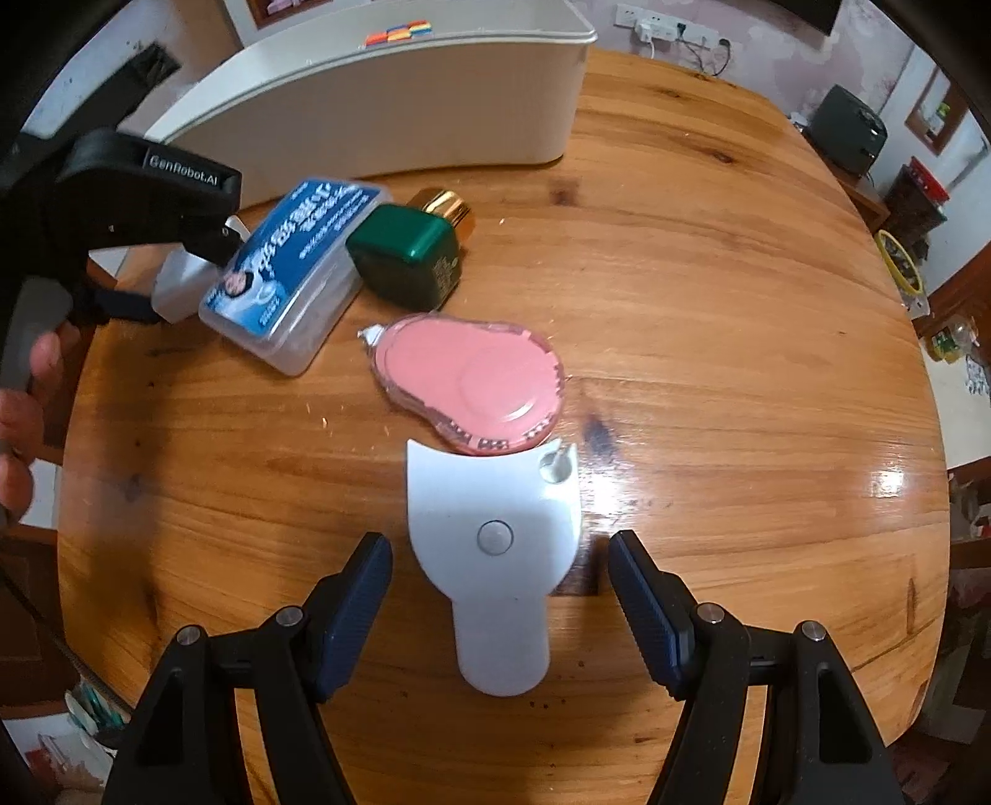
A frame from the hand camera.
Please, the length of the pink tape dispenser (m)? Just the number. -> 0.064
Say the depth of the blue-printed packet. (in m) Just the number. -> 0.116
Please tell me the depth of the pink tape dispenser as seen from the camera. (in m) Just the number. -> 0.121
